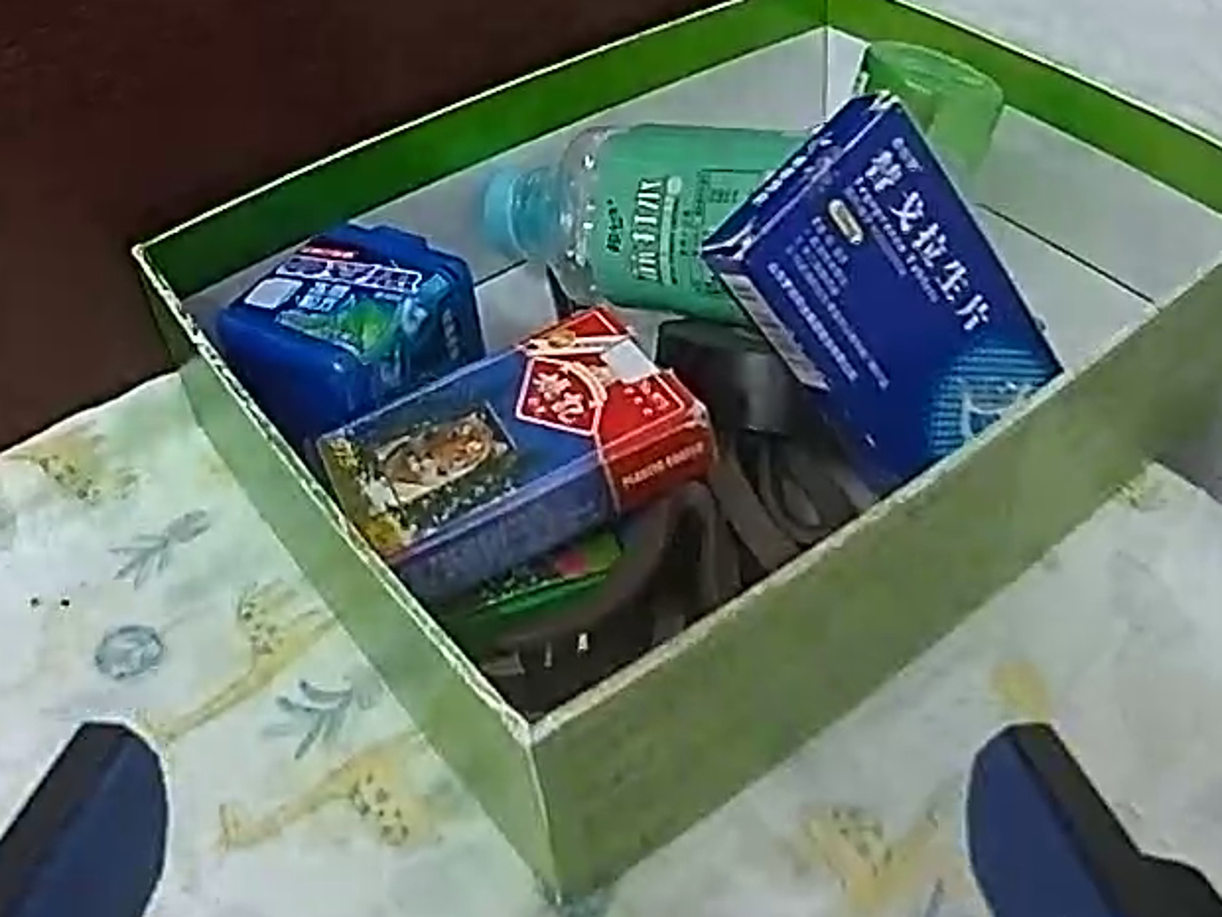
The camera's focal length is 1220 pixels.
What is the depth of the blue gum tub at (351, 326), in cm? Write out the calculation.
Real span: about 6.8 cm
Edges: (243, 384), (462, 260)
Span in pixels = sqrt((462 - 243)^2 + (384 - 260)^2) = 252 px
Depth = focal length * real span / span in pixels = 1220 * 6.8 / 252 = 32.9 cm
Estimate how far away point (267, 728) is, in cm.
28.2
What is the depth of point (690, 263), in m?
0.313
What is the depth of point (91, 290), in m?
0.325
